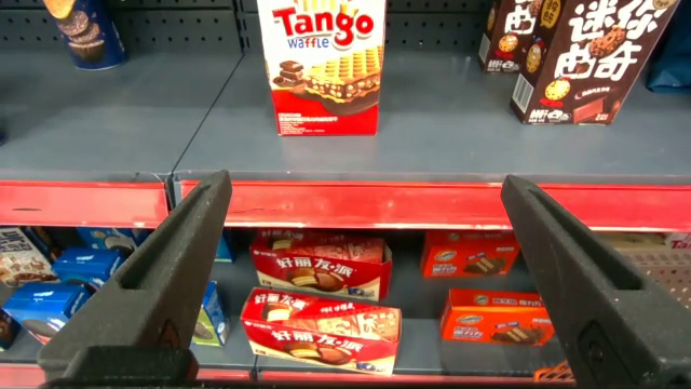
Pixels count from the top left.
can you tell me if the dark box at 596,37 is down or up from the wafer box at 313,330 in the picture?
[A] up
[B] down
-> A
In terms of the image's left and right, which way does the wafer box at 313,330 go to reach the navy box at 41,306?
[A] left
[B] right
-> A
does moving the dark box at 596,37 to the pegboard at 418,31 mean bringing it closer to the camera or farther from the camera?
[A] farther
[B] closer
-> A
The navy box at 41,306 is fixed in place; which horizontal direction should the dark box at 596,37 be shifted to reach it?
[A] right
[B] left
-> B
